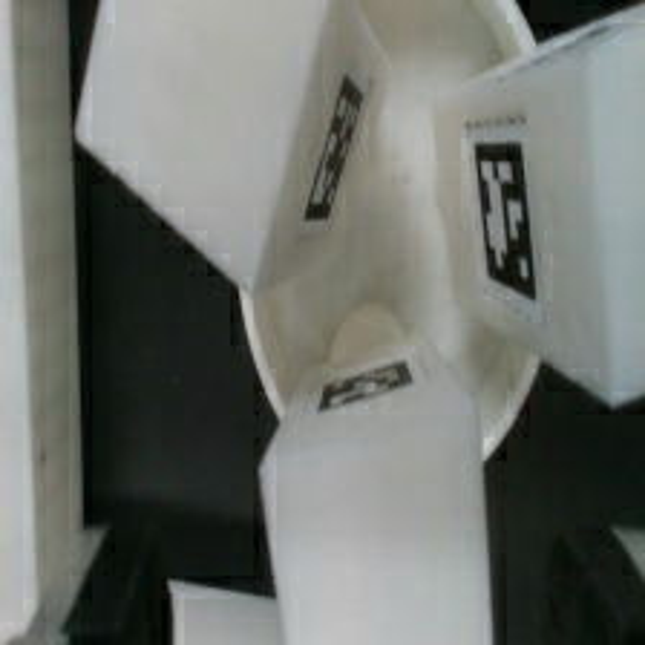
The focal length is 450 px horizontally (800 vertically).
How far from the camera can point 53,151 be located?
161mm

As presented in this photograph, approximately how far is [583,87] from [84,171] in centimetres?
16.8

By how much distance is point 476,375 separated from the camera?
6.50 inches

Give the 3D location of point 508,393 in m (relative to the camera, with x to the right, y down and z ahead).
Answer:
(0.059, 0.014, 0.148)

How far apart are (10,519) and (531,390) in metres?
0.195

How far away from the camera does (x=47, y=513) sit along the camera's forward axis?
0.167 m

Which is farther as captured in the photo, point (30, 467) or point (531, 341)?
point (30, 467)

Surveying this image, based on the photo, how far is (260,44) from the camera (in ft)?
0.258

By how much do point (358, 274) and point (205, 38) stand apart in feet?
0.309

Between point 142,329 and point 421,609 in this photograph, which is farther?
point 142,329

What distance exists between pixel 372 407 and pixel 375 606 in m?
0.020

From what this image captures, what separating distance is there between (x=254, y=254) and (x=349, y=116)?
0.040 m

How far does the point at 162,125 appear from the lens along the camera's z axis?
3.16 inches

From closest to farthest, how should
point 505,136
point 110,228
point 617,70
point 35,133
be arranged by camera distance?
point 617,70
point 505,136
point 35,133
point 110,228

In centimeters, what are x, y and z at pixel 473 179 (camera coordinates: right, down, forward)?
(4.0, -2.1, 12.4)

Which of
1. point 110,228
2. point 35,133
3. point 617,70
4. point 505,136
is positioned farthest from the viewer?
point 110,228

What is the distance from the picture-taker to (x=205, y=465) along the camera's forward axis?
0.619ft

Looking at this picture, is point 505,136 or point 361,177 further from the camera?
point 361,177

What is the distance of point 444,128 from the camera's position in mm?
143

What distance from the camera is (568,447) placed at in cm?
17.9

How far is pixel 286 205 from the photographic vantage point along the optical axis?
0.291 ft

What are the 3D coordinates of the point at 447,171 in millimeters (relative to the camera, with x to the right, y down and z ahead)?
(39, -26, 146)
